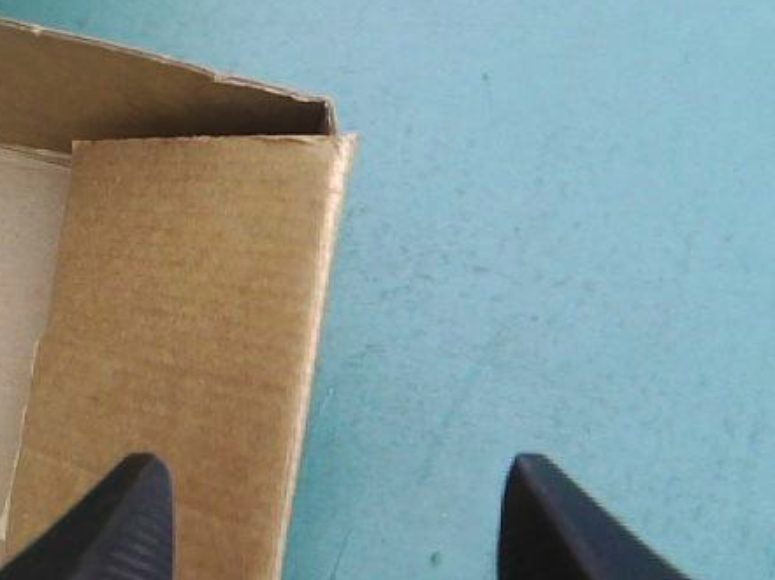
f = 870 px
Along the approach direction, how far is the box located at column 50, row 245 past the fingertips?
approx. 6.5 inches
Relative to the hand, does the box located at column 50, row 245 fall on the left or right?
left
